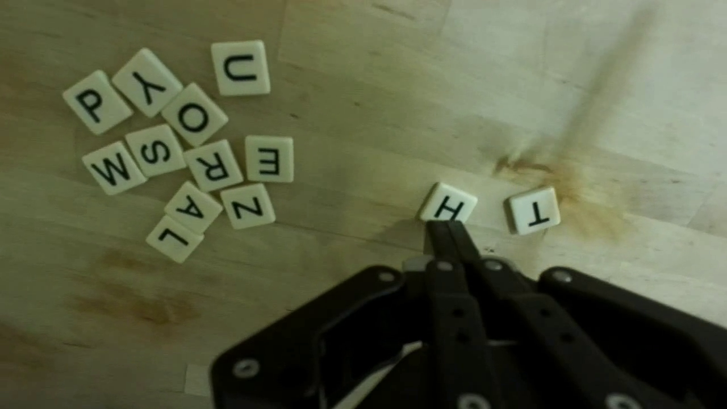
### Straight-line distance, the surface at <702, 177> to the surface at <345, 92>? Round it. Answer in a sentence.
Measured point to point, the surface at <702, 177> and the surface at <345, 92> are 0.16 metres apart.

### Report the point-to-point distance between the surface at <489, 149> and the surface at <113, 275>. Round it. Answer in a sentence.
The straight-line distance between the surface at <489, 149> and the surface at <113, 275> is 0.18 metres.

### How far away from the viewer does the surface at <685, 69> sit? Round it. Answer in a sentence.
In this image, the depth of the surface at <685, 69> is roughly 0.16 metres.

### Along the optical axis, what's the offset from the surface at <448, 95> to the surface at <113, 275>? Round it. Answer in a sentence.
Taking the surface at <448, 95> as the reference, the surface at <113, 275> is farther away by 0.04 metres.

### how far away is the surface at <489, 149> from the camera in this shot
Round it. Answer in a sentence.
The photo places the surface at <489, 149> at a depth of 0.17 metres.

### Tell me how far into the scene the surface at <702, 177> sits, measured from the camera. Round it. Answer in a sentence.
Relative to the camera, the surface at <702, 177> sits at a depth of 0.18 metres.

